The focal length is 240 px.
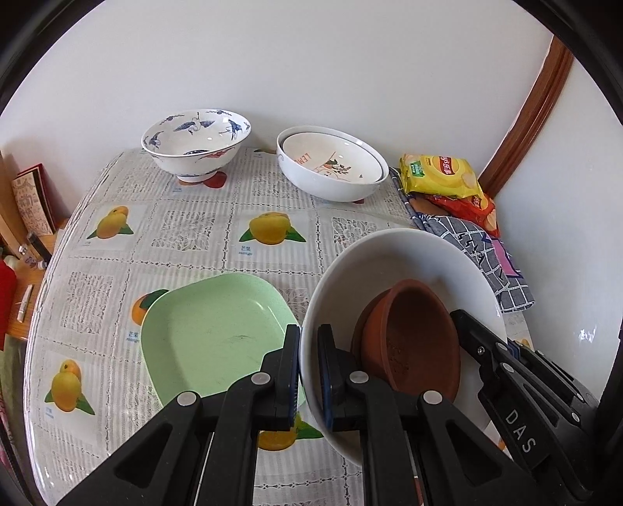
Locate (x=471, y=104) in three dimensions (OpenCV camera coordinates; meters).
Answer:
(0.397, -0.402, 0.369)

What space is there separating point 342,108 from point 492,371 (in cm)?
49.2

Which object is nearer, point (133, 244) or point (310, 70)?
point (133, 244)

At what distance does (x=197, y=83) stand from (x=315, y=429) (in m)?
0.557

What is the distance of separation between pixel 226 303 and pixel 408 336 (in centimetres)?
17.4

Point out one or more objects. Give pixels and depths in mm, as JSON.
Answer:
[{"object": "table", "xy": [187, 226], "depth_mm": 294}, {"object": "green plate", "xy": [210, 335], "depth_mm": 212}, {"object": "brown saucer", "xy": [358, 329], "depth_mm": 104}, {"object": "white bowl", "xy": [405, 269], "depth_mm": 132}, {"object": "crane bowl", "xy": [195, 144], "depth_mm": 366}]

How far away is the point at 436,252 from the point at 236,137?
37.5cm

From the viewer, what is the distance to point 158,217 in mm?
289

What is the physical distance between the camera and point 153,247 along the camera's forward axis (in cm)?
26.3

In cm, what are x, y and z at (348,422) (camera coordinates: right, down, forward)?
(1.3, 4.8, 6.4)

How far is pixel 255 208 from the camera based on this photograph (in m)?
0.339

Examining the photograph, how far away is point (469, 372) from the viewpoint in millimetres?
115

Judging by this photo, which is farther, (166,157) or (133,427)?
(166,157)

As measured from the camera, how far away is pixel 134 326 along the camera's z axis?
0.680 feet

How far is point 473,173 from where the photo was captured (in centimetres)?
38.7

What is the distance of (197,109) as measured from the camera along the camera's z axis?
0.337 meters

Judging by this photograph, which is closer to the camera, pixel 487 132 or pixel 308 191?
pixel 308 191

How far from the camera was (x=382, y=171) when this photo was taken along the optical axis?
37.7 centimetres
